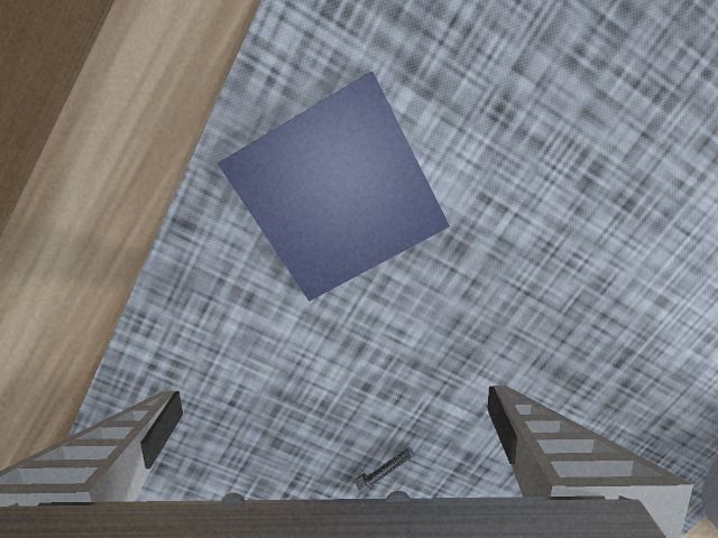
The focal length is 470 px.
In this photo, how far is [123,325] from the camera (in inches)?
7.62

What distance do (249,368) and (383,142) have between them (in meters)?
0.110

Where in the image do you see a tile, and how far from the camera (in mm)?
(337,188), 173 mm

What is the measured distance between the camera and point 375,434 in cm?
22.1

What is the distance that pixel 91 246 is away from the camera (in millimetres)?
182

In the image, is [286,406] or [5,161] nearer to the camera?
[286,406]

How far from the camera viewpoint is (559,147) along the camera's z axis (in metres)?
0.176

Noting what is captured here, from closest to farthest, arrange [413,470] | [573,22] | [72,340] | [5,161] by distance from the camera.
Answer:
[573,22]
[72,340]
[413,470]
[5,161]

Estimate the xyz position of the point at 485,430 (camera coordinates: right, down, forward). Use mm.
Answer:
(60, 77, 224)

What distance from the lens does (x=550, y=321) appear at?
0.668ft

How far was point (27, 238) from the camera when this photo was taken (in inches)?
7.06

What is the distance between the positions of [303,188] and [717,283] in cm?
17.9

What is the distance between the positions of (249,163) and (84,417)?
139 millimetres

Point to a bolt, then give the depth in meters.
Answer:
[381,471], 0.223 meters

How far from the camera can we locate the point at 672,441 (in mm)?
232

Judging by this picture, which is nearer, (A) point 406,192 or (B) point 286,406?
(A) point 406,192

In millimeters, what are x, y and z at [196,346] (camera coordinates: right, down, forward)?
(-68, 33, 199)

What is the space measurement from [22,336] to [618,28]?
0.256 metres

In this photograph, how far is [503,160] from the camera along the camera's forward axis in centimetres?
17.7
